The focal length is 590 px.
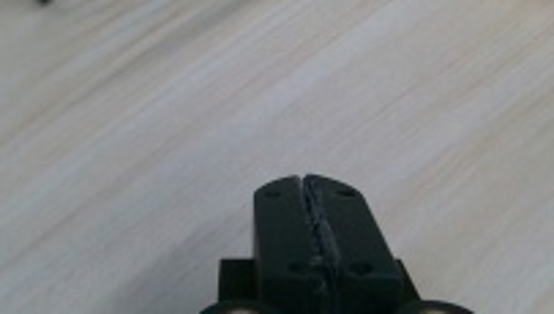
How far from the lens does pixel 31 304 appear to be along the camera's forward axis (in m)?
0.125

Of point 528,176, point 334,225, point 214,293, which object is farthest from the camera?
point 528,176

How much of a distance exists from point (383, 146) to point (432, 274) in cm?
3.5

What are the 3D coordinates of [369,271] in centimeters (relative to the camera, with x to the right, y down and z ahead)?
(1.2, 1.5, 8.0)

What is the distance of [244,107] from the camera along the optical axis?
0.155 meters

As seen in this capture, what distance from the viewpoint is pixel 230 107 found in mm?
154

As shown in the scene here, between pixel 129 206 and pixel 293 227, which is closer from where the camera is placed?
pixel 293 227

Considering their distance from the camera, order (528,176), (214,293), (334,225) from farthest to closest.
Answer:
(528,176), (214,293), (334,225)

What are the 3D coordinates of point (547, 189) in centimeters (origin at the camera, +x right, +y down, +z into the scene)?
(6.8, 0.8, 15.1)

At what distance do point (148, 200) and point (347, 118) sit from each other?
5.6 centimetres

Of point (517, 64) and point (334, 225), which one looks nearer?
point (334, 225)

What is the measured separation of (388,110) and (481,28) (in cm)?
4.3

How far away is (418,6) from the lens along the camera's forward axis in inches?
7.01

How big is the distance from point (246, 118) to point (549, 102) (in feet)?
0.272

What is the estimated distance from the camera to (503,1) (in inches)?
7.18

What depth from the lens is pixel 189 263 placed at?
0.133 meters

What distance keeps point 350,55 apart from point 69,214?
3.38 inches

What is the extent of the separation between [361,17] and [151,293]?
99mm

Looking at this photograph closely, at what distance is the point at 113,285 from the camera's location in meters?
0.128

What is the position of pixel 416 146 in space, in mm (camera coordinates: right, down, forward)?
(35, -3, 154)

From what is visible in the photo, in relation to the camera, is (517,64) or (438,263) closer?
(438,263)

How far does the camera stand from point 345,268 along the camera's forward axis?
0.078 metres

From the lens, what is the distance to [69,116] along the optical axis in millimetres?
149
